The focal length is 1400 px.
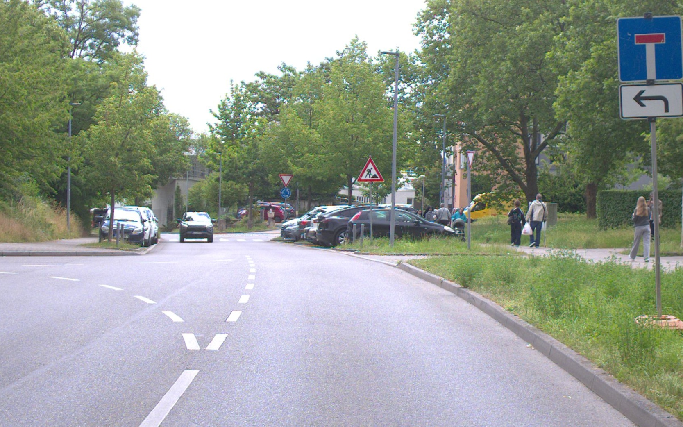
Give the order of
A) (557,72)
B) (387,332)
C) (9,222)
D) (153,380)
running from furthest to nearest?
1. (557,72)
2. (9,222)
3. (387,332)
4. (153,380)

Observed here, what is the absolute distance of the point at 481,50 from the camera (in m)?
72.5

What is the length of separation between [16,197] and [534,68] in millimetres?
27424

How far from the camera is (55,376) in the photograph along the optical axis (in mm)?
11134

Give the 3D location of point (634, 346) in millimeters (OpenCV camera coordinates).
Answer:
(2198, 988, 10513)

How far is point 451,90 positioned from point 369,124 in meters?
15.5

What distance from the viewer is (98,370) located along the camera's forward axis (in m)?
11.5

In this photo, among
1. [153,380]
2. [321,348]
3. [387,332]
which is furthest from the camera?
[387,332]

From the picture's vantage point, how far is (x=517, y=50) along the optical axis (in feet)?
231

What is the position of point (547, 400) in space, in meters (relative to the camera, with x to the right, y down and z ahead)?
(1.52, 1.36, 10.31)

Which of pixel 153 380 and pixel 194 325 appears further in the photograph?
pixel 194 325

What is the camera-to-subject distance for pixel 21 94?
153ft

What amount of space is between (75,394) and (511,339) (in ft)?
18.5

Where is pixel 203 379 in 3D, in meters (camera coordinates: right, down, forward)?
(-1.09, 1.30, 11.11)

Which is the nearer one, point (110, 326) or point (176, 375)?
point (176, 375)

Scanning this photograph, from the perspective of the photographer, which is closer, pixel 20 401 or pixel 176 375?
pixel 20 401

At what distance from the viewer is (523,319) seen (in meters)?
15.5

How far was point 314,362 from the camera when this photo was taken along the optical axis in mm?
12205

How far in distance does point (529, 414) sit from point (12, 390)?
148 inches

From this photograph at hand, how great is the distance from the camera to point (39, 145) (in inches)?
1839

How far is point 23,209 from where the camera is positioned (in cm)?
5004

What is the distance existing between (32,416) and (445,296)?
40.4 ft

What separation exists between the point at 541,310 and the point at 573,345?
10.8 feet
